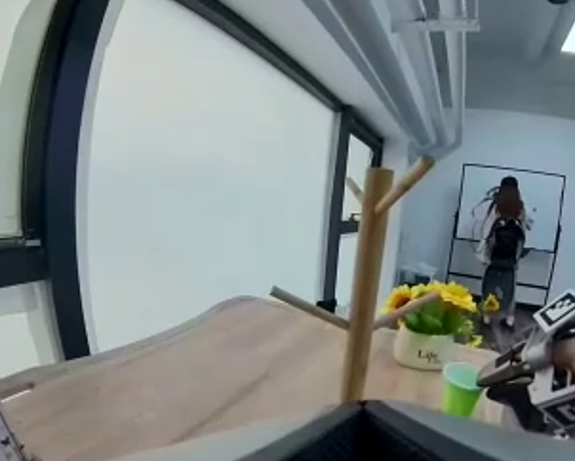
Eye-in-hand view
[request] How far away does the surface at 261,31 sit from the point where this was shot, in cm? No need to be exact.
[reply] Looks like 118 cm.
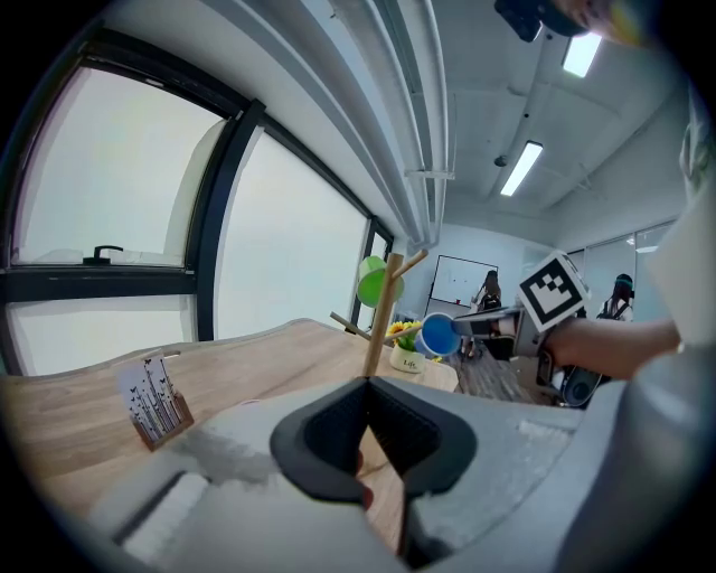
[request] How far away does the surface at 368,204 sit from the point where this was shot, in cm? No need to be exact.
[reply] Looks like 170 cm.
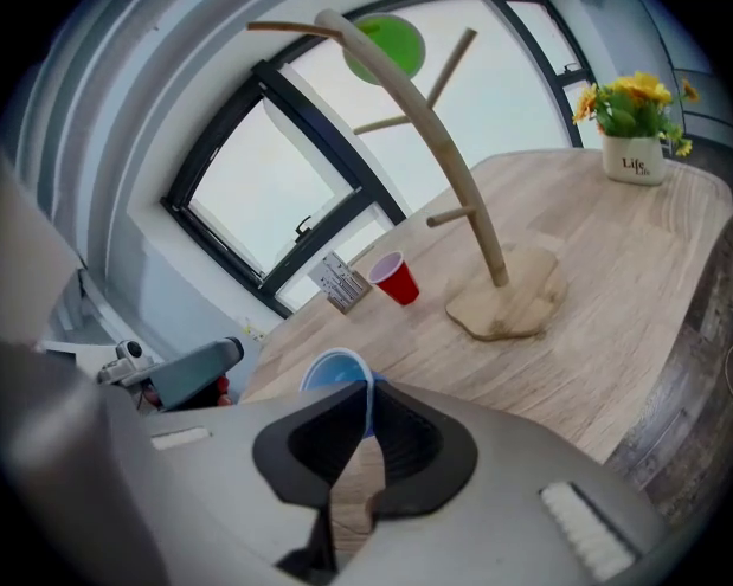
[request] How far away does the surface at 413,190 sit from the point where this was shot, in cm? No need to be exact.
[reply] Looks like 91 cm.
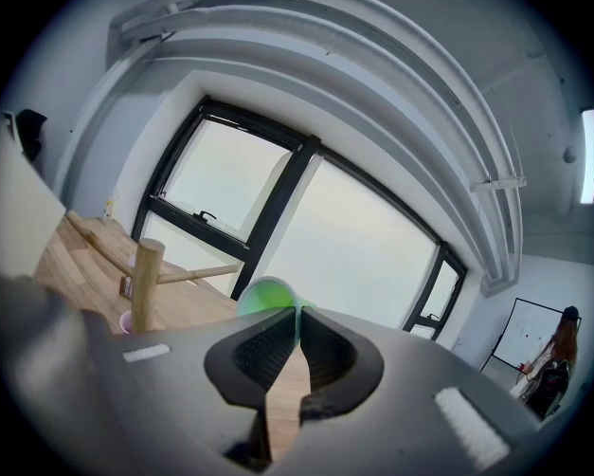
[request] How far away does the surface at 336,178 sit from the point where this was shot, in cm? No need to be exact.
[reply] Looks like 100 cm.
